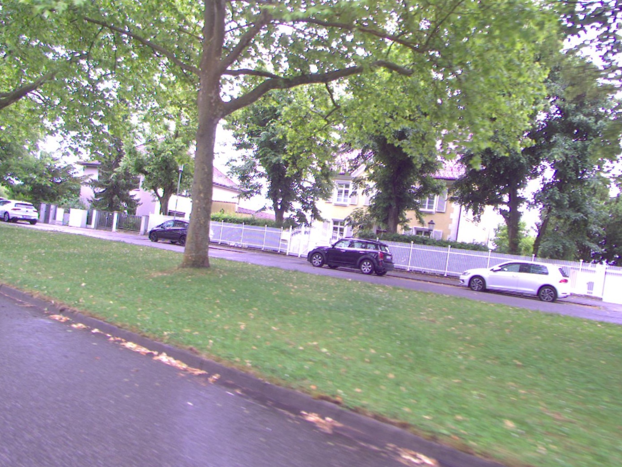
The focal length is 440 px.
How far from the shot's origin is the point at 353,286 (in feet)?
41.0

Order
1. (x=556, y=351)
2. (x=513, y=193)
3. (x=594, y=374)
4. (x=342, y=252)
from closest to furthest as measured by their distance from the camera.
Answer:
(x=594, y=374) → (x=556, y=351) → (x=342, y=252) → (x=513, y=193)

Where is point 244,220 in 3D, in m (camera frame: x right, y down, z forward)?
(-4.55, -0.83, 31.64)

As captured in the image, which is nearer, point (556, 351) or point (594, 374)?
point (594, 374)

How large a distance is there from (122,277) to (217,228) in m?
22.0

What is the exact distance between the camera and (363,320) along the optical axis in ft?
25.7

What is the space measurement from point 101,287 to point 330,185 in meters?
24.7

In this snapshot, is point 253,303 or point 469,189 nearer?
point 253,303

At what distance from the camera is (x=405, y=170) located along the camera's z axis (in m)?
26.1

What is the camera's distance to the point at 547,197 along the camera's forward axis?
20238 mm

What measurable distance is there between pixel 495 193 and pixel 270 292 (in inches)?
786

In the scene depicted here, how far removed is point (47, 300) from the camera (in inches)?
314

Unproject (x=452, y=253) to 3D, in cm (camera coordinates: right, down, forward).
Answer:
(759, 102, 2323)

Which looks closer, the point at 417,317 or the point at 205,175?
the point at 417,317

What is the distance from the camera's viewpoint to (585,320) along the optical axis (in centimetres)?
1023

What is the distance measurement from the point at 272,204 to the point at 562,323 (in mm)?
24048

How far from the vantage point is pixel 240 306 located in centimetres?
819

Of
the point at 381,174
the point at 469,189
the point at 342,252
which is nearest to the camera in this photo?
the point at 342,252

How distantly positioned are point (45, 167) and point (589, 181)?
4735cm

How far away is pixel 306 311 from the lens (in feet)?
27.1

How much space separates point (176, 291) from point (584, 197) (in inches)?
770

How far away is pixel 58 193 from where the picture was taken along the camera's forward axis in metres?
47.7

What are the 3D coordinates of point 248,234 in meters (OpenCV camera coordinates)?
(-4.21, 0.08, 30.92)
